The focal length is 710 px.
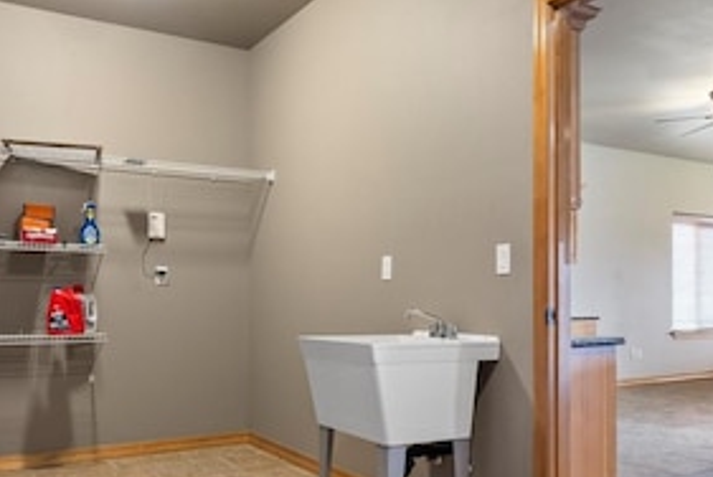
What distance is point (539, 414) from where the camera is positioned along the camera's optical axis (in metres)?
2.41

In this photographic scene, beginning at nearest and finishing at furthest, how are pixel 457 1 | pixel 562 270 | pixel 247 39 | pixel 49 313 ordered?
pixel 562 270, pixel 457 1, pixel 49 313, pixel 247 39

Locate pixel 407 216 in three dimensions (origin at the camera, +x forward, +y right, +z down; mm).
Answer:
(3192, 229, -88)

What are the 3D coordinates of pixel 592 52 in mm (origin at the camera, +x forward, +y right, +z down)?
(4764, 1559, -1215)

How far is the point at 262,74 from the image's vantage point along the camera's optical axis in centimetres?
461

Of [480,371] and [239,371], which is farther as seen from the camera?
[239,371]

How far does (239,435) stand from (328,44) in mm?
2470

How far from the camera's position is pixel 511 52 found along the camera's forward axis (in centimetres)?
267

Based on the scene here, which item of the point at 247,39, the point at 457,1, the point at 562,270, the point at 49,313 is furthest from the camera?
the point at 247,39

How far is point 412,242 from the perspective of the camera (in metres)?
3.15

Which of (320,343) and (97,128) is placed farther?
(97,128)

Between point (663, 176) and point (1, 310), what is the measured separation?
676 cm

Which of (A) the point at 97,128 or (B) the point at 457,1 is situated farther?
(A) the point at 97,128

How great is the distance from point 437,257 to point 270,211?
1.71 m

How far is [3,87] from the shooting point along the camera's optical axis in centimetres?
403

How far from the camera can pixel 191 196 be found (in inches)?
175

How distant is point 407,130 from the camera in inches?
127

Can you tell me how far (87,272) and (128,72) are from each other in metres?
1.25

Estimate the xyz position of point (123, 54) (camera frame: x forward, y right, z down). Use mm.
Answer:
(4383, -1413, -1098)

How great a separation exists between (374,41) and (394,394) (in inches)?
73.6

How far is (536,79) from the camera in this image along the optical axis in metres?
2.53

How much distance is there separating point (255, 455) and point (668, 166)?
592cm

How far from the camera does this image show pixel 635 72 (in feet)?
16.8
